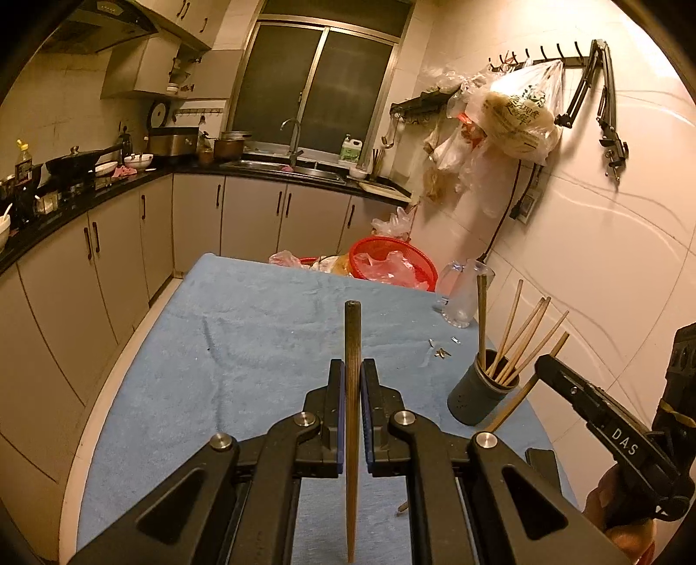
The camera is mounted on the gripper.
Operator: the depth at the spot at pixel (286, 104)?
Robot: 1.56 m.
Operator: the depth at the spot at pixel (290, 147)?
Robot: 1.73 m.
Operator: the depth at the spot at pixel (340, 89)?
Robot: 1.55 m.
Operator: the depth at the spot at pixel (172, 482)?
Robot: 0.05 m.
